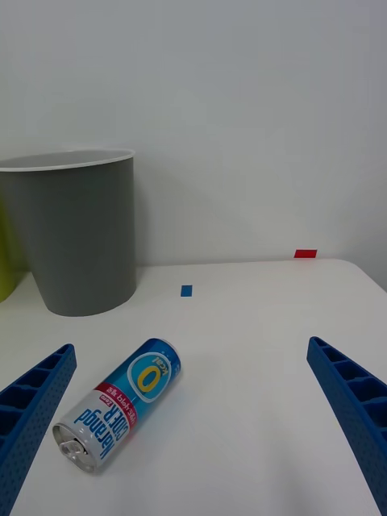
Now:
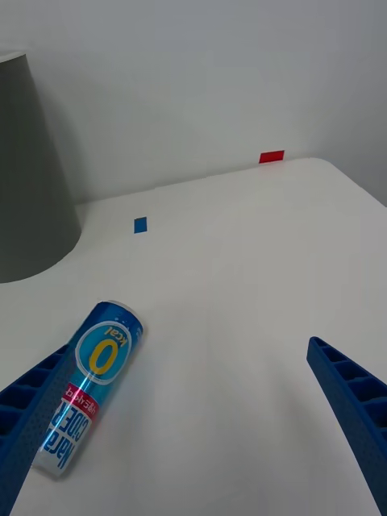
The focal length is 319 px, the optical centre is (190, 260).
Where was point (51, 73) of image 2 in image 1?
[142, 168]
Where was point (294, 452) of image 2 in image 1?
[298, 493]
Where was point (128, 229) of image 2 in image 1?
[176, 292]
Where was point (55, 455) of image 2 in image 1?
[100, 444]
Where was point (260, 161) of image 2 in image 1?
[295, 256]
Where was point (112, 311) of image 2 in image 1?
[160, 346]
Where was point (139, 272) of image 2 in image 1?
[181, 326]
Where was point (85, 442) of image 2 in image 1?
[119, 449]
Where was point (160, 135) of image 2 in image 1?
[214, 223]
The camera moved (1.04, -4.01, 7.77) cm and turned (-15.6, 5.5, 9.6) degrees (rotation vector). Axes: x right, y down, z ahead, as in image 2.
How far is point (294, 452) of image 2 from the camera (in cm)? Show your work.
Match in image 1: (298, 493)
Lens distortion: too large to triangulate
Estimated depth ≈ 22.6 cm
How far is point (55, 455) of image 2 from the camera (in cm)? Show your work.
Match in image 1: (100, 444)
Lens distortion: small
With the camera's turn undone = (100, 444) rotated by (15.6, -5.5, -9.6) degrees = (101, 358)
Shift in y = 358 − 455 = -97 px
Pixels from centre = 358 − 260 = 98 px
Depth = (focal length × move down − pixels from centre × move ahead) ÷ shift = (319 × (-4.01) − 98 × 7.77) ÷ (-97) = (-1279.19 − 761.46) ÷ (-97) = -2040.65 ÷ (-97) = 21.0 cm
